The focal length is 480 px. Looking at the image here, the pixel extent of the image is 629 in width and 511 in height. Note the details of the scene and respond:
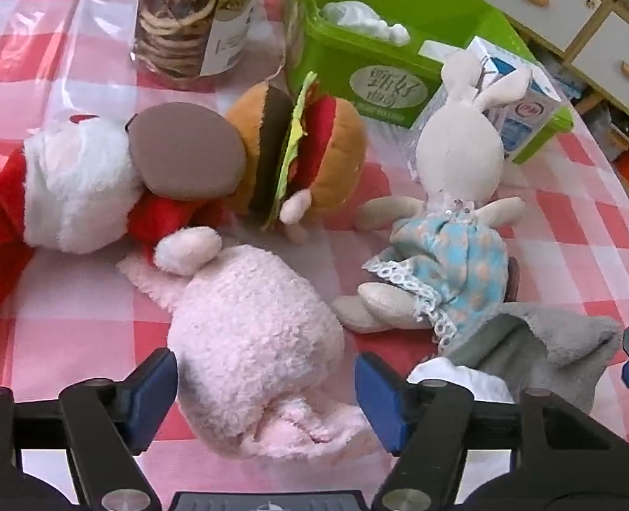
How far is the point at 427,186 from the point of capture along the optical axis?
25.3cm

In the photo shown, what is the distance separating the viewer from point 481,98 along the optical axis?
0.800 feet

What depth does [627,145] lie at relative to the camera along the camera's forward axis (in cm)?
117.3

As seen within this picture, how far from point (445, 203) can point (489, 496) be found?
7.56 inches

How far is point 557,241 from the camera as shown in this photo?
0.362 m

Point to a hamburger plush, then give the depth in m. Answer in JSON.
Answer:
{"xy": [302, 160], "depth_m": 0.215}

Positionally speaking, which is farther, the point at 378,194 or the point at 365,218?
the point at 378,194

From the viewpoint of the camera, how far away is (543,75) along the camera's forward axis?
0.279 m

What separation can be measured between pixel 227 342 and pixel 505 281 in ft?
0.502

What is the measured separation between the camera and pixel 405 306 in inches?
8.59

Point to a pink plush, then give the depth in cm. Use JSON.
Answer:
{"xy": [258, 351], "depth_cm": 12.8}

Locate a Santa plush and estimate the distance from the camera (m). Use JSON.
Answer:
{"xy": [67, 198], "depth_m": 0.172}

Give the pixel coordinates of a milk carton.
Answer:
(518, 109)

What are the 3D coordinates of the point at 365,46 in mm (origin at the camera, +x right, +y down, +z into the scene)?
(34, -132, 280)

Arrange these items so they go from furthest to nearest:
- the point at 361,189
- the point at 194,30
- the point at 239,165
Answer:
the point at 361,189 > the point at 194,30 > the point at 239,165

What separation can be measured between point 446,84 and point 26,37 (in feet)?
0.964

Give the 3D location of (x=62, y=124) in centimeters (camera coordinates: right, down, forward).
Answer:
(-10.9, -5.8, 18.1)

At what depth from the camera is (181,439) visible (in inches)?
7.21

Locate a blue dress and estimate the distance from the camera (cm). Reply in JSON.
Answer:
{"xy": [448, 230], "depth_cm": 22.5}

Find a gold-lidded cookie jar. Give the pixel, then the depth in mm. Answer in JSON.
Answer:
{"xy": [201, 7], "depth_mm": 246}

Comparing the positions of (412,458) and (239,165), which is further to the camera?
(239,165)

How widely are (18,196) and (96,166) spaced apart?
3.5 cm

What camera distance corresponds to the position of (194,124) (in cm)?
19.6
